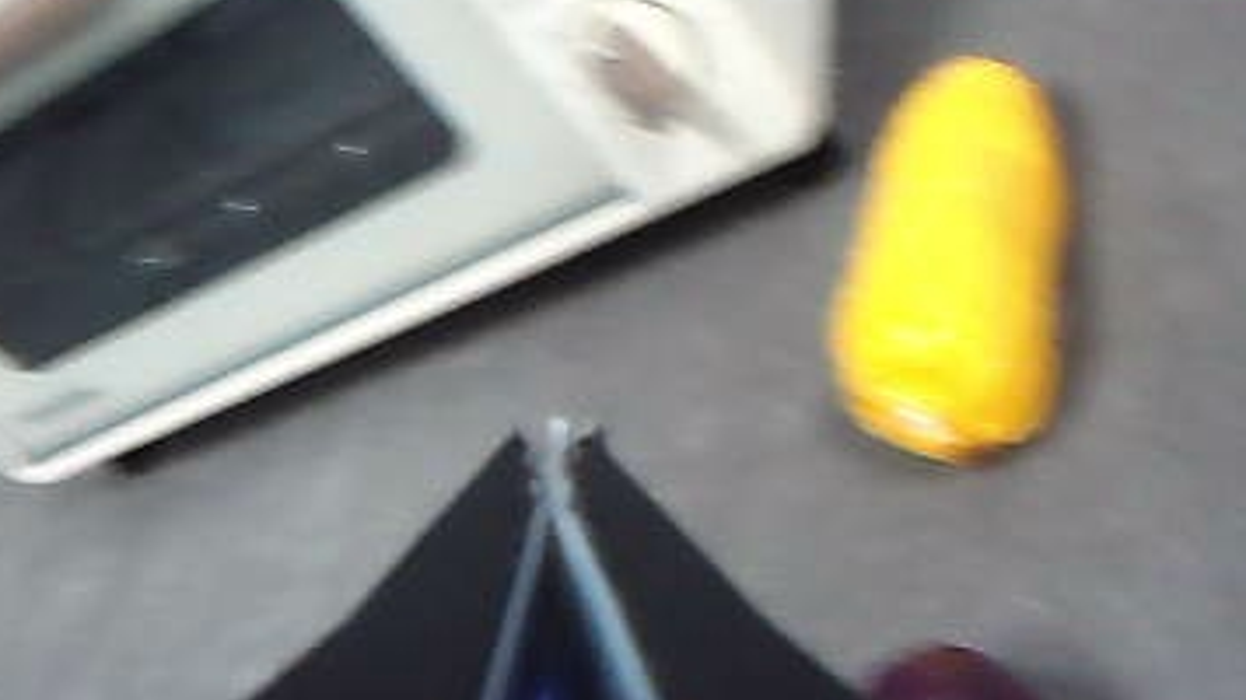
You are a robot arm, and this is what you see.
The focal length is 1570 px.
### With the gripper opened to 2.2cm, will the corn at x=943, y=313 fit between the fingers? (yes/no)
No

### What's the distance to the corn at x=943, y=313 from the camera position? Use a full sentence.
In camera coordinates, the corn at x=943, y=313 has a depth of 14.0in.

